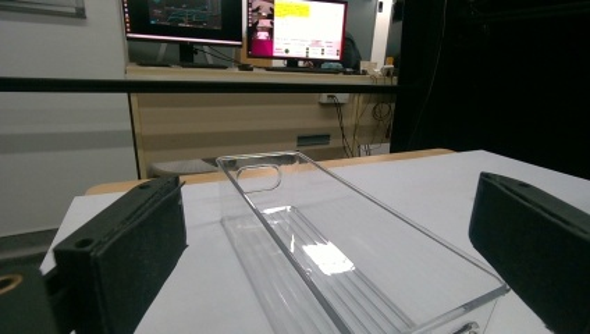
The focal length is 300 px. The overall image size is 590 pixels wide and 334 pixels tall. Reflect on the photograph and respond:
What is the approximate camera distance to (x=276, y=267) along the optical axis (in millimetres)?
203

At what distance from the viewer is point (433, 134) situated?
63.25 inches

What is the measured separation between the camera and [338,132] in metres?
1.807

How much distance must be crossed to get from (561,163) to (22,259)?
217.4 centimetres

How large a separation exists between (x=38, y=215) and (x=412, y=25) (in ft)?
6.181

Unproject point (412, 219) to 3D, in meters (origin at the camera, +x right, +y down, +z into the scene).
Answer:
(0.147, 0.066, 0.379)

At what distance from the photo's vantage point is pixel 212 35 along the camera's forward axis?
1.695 metres

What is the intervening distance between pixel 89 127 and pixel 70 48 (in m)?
0.303

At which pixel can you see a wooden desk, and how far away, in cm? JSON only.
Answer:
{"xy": [230, 118], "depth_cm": 150.3}

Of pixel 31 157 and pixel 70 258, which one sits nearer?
pixel 70 258

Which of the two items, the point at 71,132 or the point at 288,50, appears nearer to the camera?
the point at 71,132

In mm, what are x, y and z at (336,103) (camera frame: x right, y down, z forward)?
(228, -359, 1720)

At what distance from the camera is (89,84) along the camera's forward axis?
3.064ft

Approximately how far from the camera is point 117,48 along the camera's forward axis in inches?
46.40

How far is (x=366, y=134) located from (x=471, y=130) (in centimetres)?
57.6

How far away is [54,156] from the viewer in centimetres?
121.0

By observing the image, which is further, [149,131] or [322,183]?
[149,131]

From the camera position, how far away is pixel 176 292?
24.2 cm
